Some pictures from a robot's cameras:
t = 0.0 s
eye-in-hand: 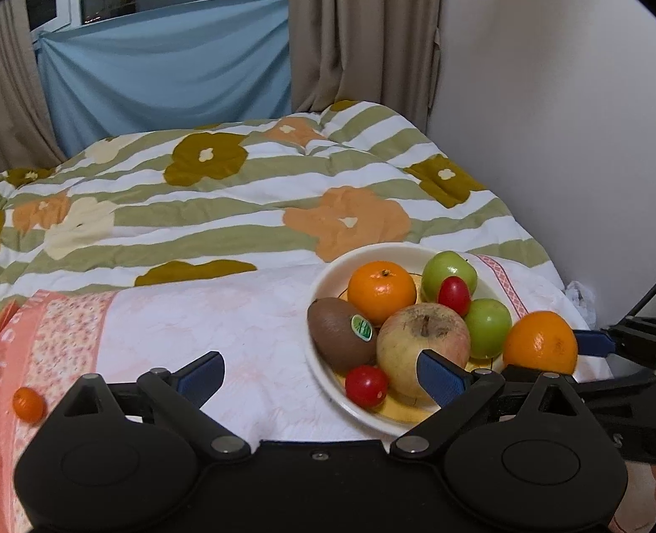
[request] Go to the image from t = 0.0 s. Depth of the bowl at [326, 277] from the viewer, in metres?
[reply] 0.283 metres
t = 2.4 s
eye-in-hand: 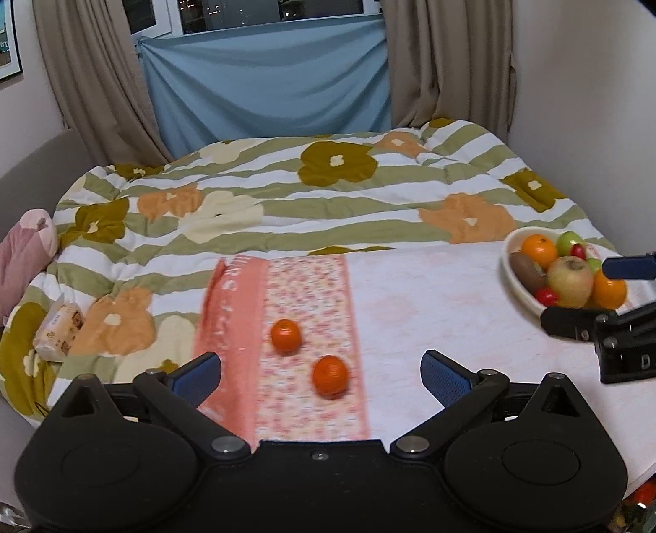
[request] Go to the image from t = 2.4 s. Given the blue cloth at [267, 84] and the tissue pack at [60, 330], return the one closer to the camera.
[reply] The tissue pack
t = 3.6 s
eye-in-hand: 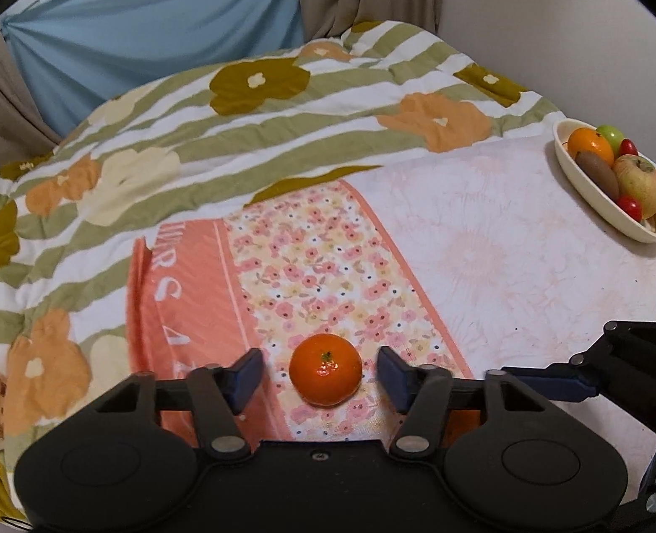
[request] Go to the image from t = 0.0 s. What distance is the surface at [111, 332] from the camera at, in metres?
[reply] 0.257 metres
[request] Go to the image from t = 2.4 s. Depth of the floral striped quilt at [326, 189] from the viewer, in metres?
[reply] 0.935 metres
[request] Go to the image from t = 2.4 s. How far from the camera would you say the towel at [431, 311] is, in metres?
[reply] 0.364 metres
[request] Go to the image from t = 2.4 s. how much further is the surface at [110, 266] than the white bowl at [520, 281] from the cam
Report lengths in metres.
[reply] 0.394 metres
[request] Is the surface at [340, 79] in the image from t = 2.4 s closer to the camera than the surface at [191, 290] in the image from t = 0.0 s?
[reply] No
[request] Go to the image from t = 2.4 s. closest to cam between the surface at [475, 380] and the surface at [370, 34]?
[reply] The surface at [475, 380]
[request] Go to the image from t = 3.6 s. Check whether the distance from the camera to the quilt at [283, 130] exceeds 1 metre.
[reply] No
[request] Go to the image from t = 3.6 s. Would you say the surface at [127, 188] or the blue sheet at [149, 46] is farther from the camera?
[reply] The blue sheet at [149, 46]
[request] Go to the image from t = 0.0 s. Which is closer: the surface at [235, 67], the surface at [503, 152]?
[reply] The surface at [503, 152]
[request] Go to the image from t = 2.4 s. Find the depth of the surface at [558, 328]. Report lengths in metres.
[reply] 0.292 metres
